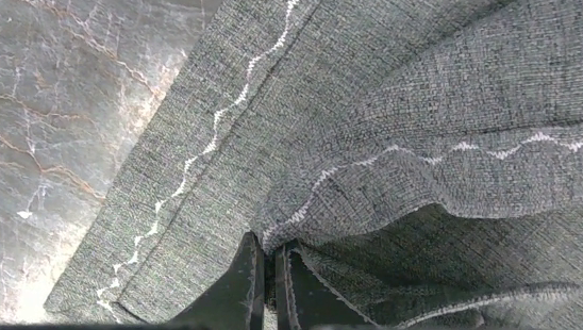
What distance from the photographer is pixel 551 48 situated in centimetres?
13.6

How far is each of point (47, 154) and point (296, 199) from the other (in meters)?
0.112

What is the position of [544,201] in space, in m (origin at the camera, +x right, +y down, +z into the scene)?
(0.081, 0.012, 0.148)

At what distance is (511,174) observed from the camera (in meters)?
0.144

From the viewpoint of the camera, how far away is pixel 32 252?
203 mm

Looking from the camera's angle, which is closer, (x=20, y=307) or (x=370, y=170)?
(x=370, y=170)

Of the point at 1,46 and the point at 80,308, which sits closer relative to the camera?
the point at 1,46

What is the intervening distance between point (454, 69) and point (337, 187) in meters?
0.050

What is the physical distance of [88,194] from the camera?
0.189 m

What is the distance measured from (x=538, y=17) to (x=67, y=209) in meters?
0.187

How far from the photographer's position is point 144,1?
160 millimetres

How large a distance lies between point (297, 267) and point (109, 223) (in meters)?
0.115

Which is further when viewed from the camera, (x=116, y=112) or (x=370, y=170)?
(x=116, y=112)

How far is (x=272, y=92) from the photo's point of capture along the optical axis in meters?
0.164

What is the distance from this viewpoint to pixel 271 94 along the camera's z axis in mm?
164

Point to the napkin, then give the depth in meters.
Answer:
(467,92), 0.143 meters

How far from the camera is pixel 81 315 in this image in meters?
0.203

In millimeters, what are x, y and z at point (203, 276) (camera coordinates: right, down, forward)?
(-37, 47, 189)
